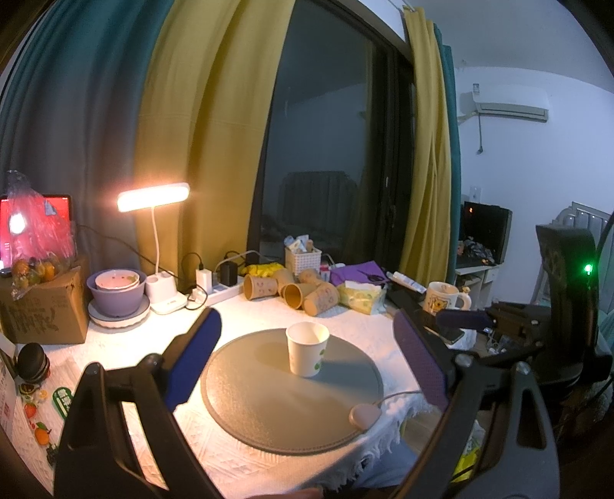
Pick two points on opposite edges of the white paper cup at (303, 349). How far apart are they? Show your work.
Real span ≈ 6.1 cm
Opposite edges: (288, 352), (326, 347)
Span in the image = √((326 − 288)² + (352 − 347)²) = 38 px
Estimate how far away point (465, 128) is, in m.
1.796
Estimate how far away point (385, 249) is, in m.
1.325
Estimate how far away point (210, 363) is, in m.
0.366
